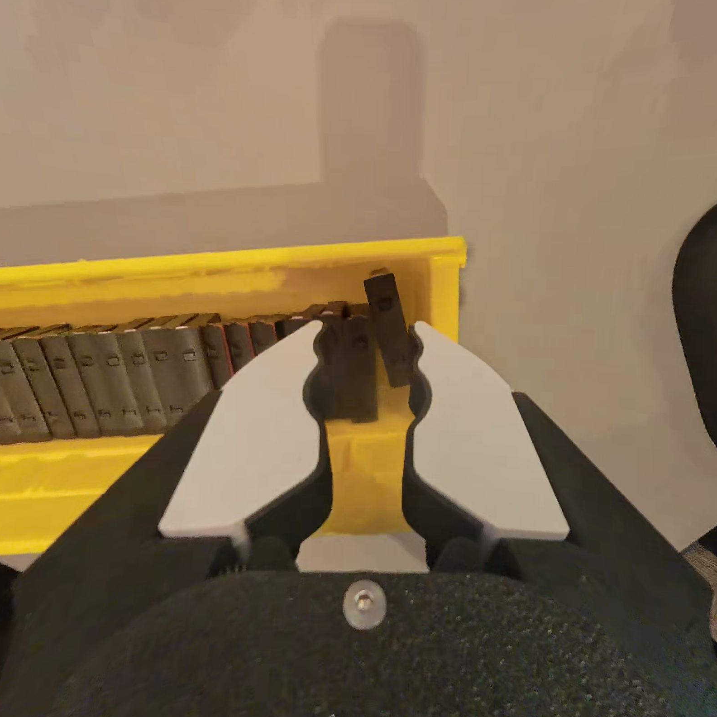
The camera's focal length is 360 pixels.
> How far back from the lens is the yellow bin near (x=200, y=269) (cm)?
13.0 cm
> So how far is the yellow bin near (x=200, y=269) from the spot at pixel (x=650, y=511) (cm)?
32.6 cm
> Work out how far the spot at pixel (x=215, y=337) is from the camera's viewpoint. Answer in cm.
18.0 cm
> What's the z-distance of the spot at pixel (x=650, y=511) from the camera (cm)?
25.5 cm
> From this vantage point, how far off is the spot at pixel (x=300, y=387) (cm)?
9.4 cm
> Work out how far the spot at pixel (x=626, y=308) is from the camera's viewpoint. Answer in cm.
20.7 cm
